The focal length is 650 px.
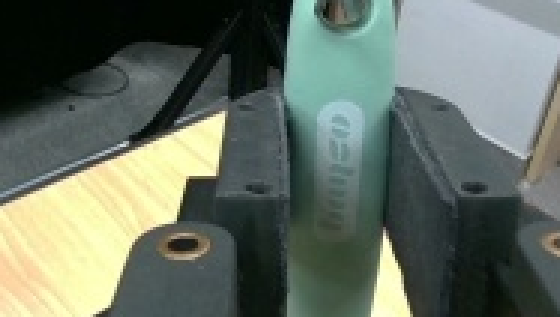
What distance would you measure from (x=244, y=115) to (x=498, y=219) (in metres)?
0.040

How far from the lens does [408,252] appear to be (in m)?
0.094

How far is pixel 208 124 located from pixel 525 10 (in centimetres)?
101.7

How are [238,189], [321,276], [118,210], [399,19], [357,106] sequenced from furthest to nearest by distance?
1. [399,19]
2. [118,210]
3. [321,276]
4. [357,106]
5. [238,189]

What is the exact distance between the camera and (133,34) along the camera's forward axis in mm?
1933

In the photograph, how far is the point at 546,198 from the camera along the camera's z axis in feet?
5.305

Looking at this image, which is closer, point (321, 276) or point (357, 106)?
point (357, 106)

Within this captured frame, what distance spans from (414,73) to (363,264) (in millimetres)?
1694

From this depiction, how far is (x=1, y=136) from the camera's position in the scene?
174.2 centimetres

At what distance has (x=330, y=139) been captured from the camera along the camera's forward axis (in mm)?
102

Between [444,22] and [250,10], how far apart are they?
0.498 m

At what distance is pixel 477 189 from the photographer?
76 millimetres

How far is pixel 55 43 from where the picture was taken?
68.83 inches

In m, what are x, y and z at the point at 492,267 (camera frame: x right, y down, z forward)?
(0.024, 0.012, 0.076)

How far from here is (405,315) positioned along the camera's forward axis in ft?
1.798

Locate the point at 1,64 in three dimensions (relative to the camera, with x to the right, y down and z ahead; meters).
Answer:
(-0.717, -0.245, 1.660)

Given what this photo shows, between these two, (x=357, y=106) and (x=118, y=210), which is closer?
(x=357, y=106)

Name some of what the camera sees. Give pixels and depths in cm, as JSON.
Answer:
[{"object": "mint-green utensil", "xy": [336, 192], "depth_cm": 10.8}]
